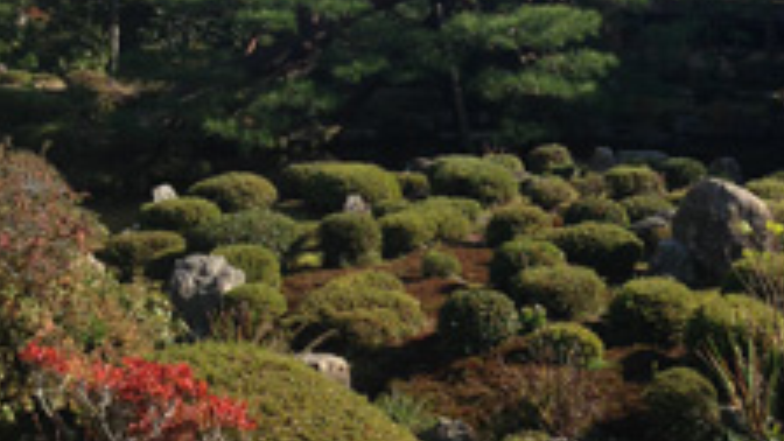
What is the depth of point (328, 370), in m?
8.438
